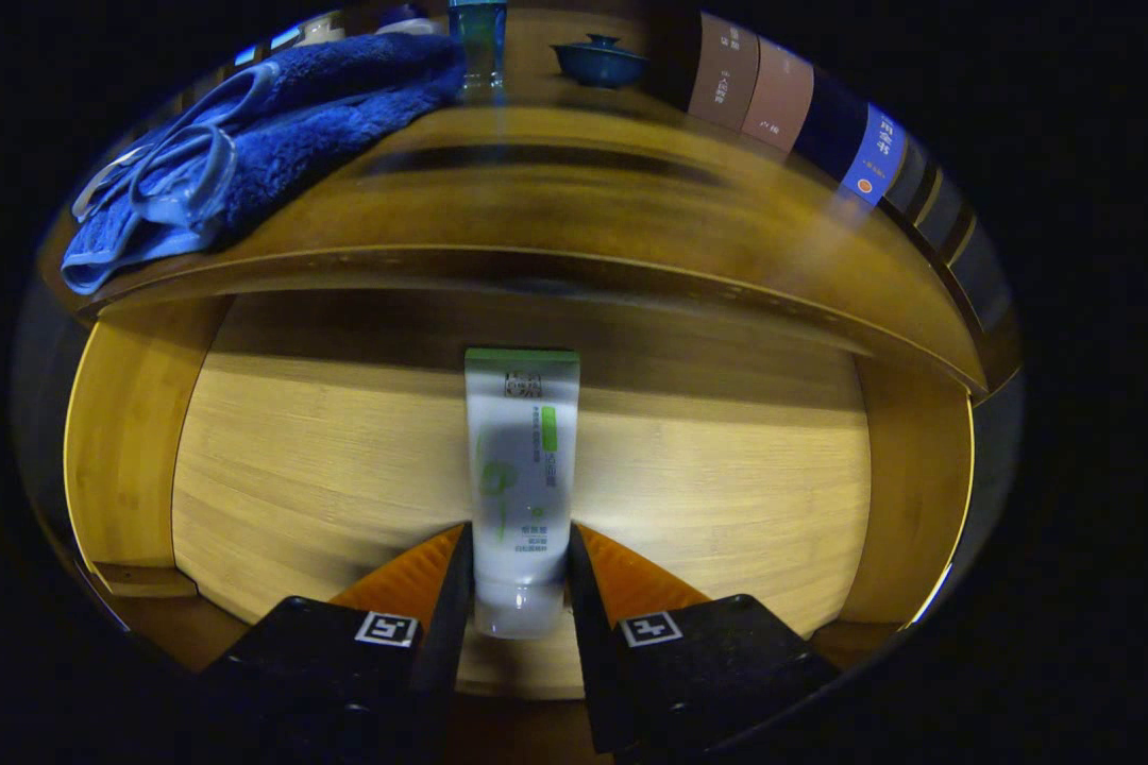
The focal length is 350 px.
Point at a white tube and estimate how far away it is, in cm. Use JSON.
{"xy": [521, 380], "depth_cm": 13.6}
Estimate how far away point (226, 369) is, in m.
0.180
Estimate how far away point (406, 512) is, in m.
0.156
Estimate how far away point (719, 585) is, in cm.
14.1
